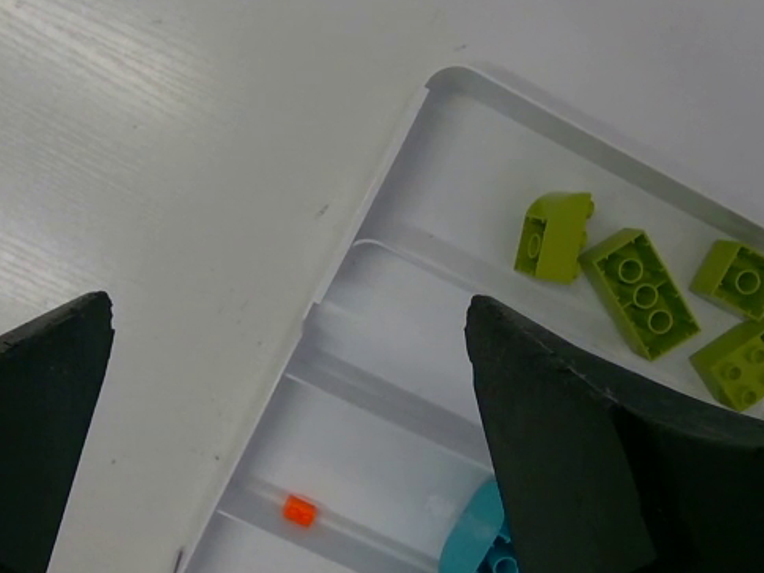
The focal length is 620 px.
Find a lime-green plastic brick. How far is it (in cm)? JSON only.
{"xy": [627, 273], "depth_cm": 32.6}
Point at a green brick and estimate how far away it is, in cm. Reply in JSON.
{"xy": [742, 280], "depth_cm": 32.7}
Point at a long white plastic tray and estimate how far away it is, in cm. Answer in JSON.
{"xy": [367, 430], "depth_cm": 34.4}
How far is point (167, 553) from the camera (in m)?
0.352
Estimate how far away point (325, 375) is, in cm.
34.0
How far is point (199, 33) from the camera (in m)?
0.329
